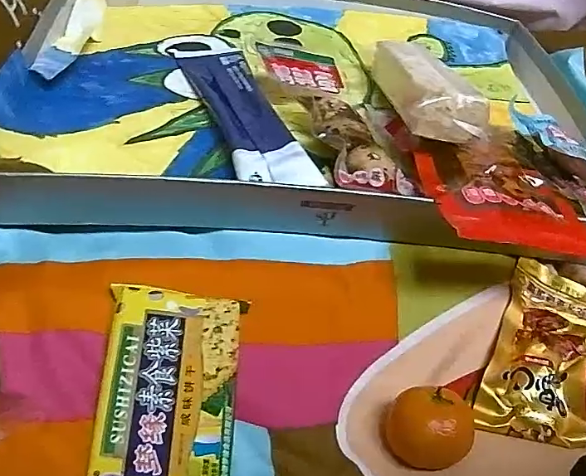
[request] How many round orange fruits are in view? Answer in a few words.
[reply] Just one
[request] In this picture, how far from the camera is the point at column 76, row 389, in metres? No need to be exact.
[reply] I'd say 0.23 meters.
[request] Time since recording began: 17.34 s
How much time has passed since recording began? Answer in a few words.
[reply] 17.34 s
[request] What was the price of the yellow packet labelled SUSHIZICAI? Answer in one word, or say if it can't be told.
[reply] Unknown
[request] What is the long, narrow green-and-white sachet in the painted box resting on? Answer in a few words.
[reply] It's dark blue and white, not green.
